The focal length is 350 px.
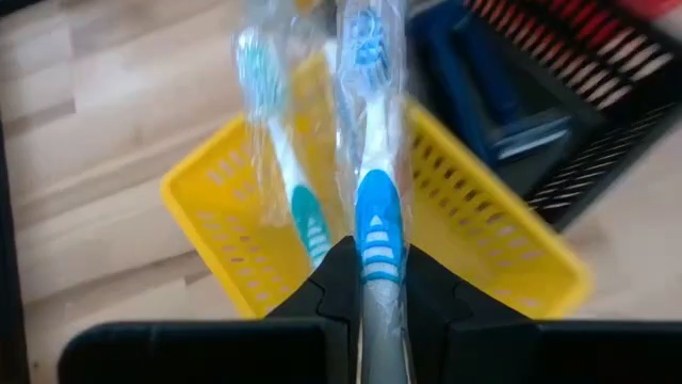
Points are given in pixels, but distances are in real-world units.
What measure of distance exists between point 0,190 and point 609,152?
1.177ft

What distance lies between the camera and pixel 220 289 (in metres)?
0.201

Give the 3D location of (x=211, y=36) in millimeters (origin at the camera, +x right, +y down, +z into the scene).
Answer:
(-94, -113, 244)

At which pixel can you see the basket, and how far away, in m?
(468, 218), 0.178 m

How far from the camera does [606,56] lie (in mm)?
177

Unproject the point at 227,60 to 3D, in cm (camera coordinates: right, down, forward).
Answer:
(-8.0, -9.3, 23.8)

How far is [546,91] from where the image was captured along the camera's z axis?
0.208 meters

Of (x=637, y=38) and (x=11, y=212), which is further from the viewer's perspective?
(x=11, y=212)

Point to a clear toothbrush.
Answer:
(375, 208)

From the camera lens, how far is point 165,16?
25.2 cm

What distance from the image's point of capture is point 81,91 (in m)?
0.243

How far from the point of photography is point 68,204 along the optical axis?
0.224 metres

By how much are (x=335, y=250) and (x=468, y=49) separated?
17.6cm

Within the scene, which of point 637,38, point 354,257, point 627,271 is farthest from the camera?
point 627,271

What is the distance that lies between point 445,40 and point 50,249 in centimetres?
28.0

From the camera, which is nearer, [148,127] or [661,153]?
[661,153]

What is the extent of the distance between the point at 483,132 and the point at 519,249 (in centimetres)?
7.3

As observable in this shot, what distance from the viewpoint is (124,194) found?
0.222 metres

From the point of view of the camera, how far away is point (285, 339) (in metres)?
0.035
